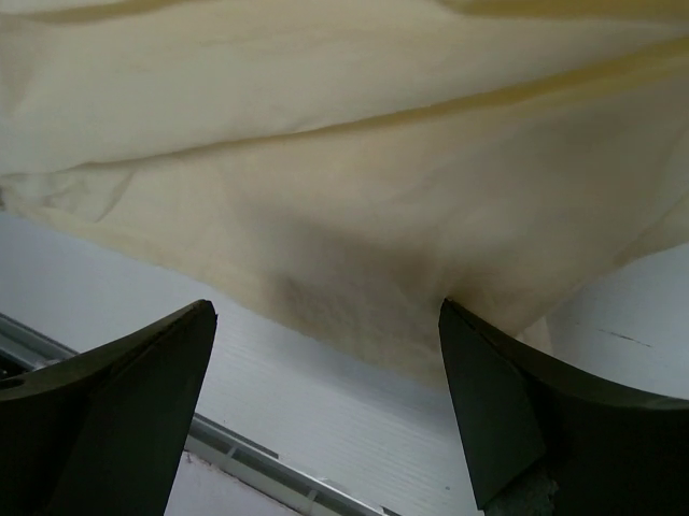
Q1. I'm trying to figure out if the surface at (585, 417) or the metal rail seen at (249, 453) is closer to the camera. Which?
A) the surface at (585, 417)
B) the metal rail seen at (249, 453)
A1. A) the surface at (585, 417)

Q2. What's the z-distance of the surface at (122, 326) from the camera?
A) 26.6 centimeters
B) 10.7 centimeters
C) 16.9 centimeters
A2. A) 26.6 centimeters

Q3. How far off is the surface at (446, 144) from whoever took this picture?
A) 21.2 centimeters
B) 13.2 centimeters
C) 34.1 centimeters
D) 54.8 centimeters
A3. B) 13.2 centimeters

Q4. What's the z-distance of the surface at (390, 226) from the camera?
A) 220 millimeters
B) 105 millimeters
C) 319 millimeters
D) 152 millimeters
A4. D) 152 millimeters

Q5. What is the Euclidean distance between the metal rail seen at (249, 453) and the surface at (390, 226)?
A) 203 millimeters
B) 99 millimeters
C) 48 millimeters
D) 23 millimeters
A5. A) 203 millimeters

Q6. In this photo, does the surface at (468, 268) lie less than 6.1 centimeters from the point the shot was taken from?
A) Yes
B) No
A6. B) No

